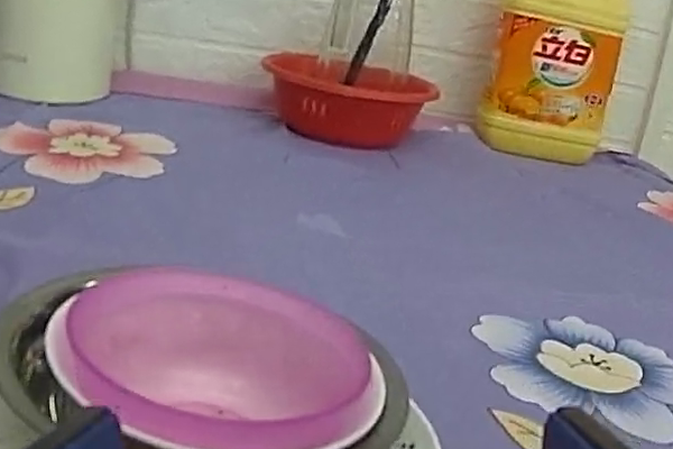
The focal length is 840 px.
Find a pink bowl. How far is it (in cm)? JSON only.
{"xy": [226, 370], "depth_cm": 28.7}
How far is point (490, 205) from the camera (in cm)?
72.7
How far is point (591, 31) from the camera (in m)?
0.886
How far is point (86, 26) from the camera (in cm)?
77.5
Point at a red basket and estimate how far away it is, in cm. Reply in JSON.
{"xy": [376, 112], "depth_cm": 80.0}
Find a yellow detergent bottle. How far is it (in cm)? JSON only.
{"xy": [544, 107], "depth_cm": 90.9}
